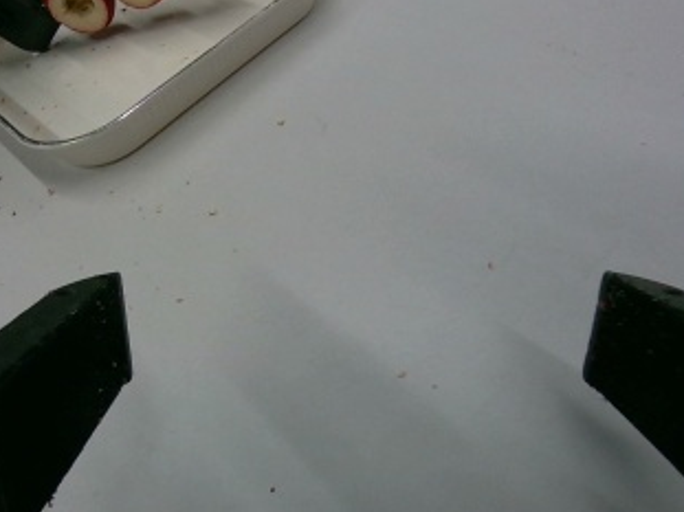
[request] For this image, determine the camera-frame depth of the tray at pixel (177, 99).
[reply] 173 mm
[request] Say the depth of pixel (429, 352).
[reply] 118 mm
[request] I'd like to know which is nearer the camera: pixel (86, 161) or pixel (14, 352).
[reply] pixel (14, 352)
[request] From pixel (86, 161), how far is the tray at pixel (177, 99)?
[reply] 40 mm
